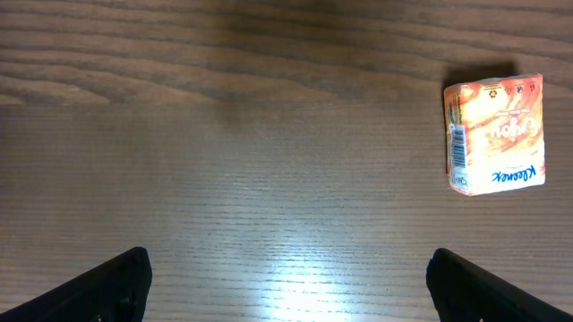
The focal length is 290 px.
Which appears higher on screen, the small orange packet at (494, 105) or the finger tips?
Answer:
the small orange packet at (494, 105)
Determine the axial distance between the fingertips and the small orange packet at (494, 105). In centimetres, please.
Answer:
11.0 centimetres
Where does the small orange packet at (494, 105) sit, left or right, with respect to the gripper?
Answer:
right
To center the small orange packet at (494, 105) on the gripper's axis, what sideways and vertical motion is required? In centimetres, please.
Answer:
right 13.1 centimetres and up 2.3 centimetres
